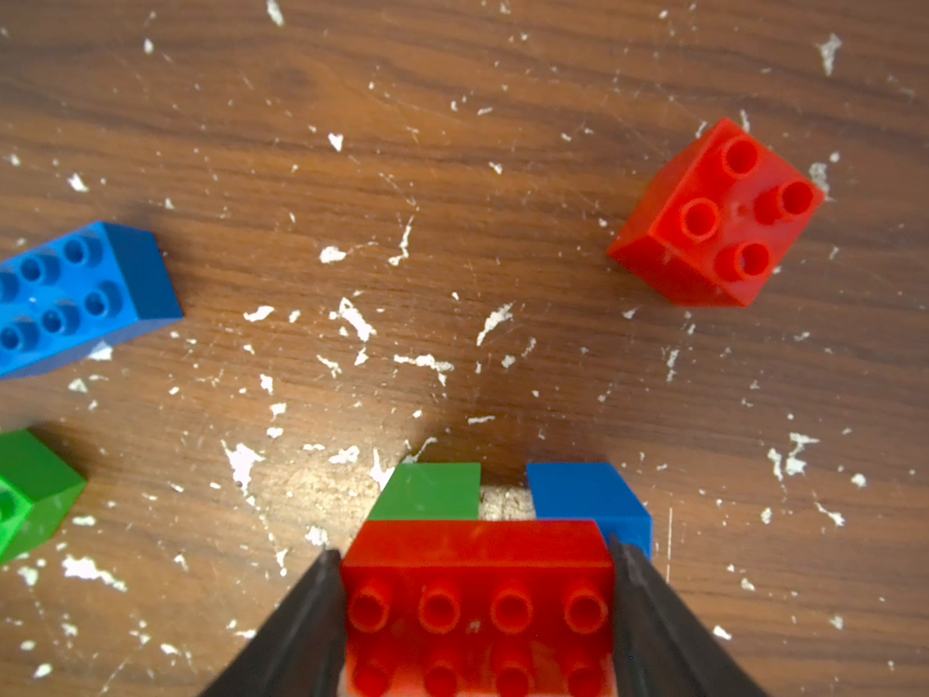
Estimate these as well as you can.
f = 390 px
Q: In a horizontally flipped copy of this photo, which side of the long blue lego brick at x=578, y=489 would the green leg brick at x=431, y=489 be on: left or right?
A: Right.
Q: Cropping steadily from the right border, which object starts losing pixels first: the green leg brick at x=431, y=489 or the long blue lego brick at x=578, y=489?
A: The long blue lego brick.
